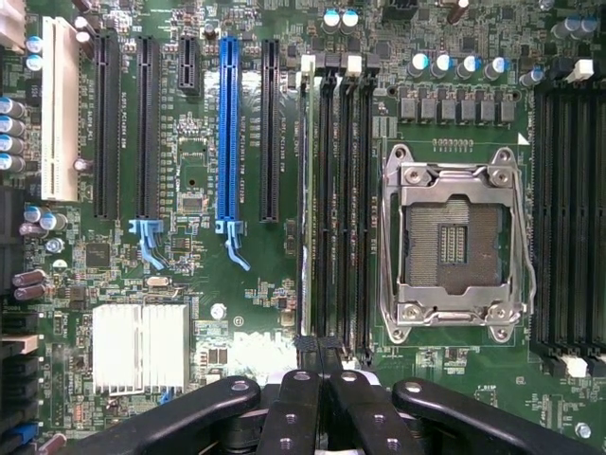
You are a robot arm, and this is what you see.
How far from the camera would you say the motherboard at (237, 313) is in centimeters? Answer in JSON. -> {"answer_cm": 19}
Along the viewing direction, how far away is the processor socket at (454, 245) in centimeters? Answer in JSON. -> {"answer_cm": 19}
Depth estimate for the ram at (305, 199), please. (in centimeters) Answer in JSON. -> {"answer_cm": 19}
